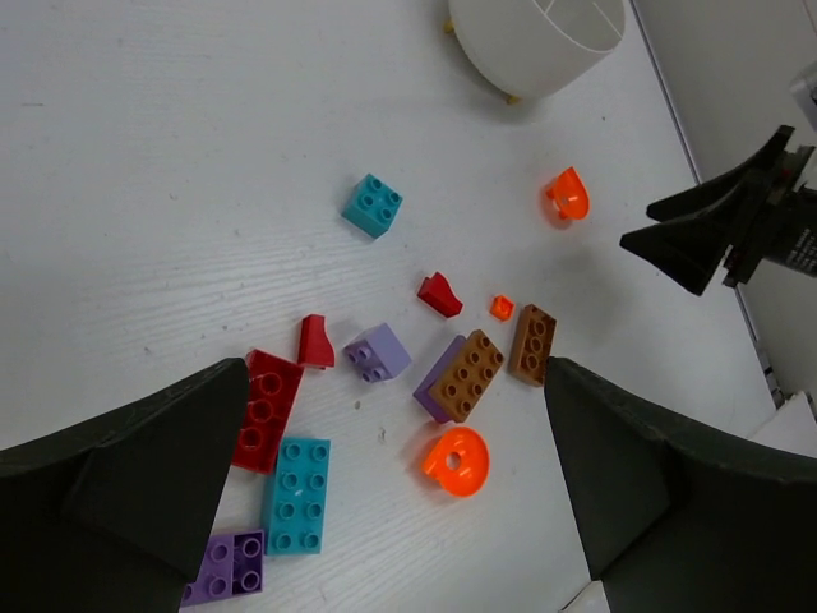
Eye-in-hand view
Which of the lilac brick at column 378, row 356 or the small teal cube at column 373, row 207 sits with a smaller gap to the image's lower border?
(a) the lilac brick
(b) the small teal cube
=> a
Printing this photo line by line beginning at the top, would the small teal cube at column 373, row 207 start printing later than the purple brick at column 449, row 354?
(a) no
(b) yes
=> a
